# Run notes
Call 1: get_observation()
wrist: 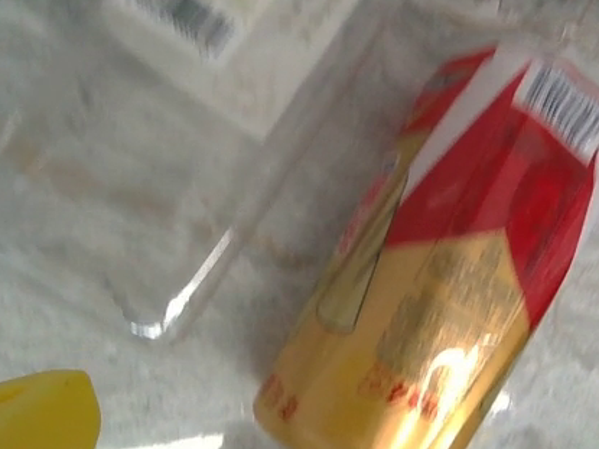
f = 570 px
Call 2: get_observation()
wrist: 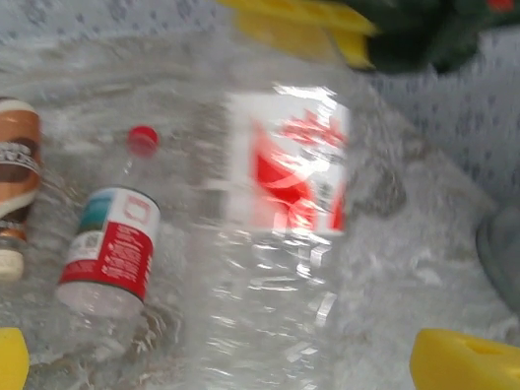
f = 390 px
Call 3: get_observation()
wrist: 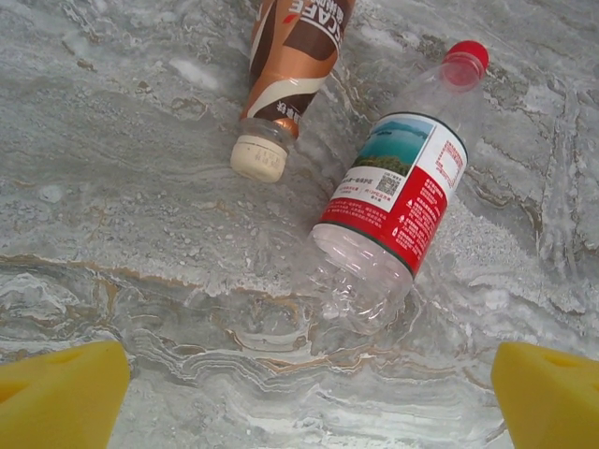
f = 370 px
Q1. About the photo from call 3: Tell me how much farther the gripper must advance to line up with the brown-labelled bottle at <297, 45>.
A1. around 0.167 meters

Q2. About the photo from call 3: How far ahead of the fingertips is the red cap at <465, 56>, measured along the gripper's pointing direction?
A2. around 0.228 meters

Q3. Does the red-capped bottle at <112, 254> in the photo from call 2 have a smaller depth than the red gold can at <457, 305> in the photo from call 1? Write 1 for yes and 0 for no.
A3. 0

